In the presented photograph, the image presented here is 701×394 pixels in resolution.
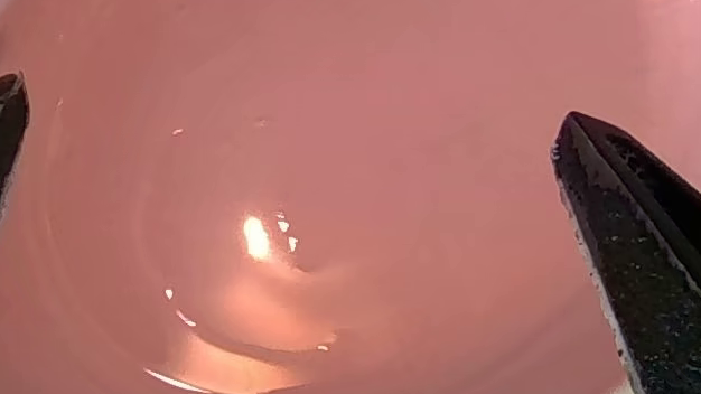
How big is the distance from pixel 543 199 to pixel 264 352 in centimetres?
8.1

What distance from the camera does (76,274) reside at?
0.504 feet

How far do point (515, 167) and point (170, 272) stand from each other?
0.289ft

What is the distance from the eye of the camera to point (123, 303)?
0.16m

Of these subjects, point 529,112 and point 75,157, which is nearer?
point 75,157

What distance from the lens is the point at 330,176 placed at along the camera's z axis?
17.1cm

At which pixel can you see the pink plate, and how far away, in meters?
(381,127), 0.170 meters

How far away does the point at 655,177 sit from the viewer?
11.0cm

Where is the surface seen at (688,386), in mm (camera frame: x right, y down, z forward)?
(38, 22, 93)

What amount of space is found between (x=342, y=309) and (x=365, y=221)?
25 millimetres

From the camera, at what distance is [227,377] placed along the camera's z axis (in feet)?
0.59

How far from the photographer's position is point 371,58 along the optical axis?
0.16 metres

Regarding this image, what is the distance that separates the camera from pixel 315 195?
17.3cm

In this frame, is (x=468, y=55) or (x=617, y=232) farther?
(x=468, y=55)

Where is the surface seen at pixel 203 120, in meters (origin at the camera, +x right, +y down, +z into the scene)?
(-0.032, -0.016, 0.153)

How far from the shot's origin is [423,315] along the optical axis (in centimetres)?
20.0

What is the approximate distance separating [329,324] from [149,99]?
77mm

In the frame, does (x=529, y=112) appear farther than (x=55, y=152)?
Yes
